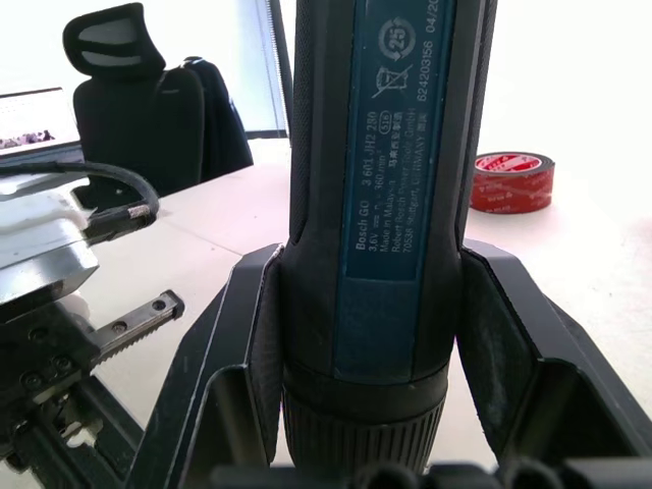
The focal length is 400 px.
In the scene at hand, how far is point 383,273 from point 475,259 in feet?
0.059

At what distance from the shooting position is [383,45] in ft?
0.205

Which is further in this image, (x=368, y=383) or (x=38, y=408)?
(x=38, y=408)

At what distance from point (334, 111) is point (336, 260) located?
0.083ft

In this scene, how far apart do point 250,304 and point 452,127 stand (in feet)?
0.148

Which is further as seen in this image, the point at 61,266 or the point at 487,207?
the point at 487,207

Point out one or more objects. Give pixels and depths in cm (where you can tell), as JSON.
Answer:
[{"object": "black office chair", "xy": [132, 96]}, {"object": "pale bench", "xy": [571, 246]}, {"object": "black cable", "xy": [137, 182]}, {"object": "red tape roll", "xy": [513, 180], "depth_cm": 44.8}, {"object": "electric screwdriver", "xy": [382, 204], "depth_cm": 6.8}]

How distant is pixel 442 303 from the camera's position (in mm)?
75

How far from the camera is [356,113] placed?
6.5 centimetres

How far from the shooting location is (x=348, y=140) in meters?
0.066

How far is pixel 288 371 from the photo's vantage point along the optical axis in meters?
0.084

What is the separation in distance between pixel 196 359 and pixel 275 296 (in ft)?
0.072

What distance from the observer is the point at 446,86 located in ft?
0.210

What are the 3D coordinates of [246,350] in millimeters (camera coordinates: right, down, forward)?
(-12, 17, 60)

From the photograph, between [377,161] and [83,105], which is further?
[83,105]

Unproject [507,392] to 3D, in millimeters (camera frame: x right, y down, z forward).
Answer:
(29, 24, 64)

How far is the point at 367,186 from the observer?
0.221ft

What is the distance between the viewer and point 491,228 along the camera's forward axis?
444 mm
